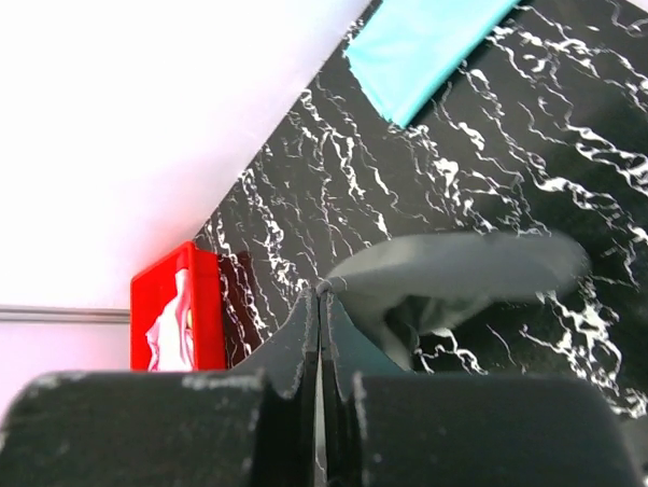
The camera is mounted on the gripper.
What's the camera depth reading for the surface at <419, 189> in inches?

23.6

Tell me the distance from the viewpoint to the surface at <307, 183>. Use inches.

30.2

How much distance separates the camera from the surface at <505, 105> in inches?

20.9

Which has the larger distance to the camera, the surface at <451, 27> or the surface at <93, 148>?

surface at <93, 148>

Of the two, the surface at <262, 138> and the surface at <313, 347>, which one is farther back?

surface at <262, 138>

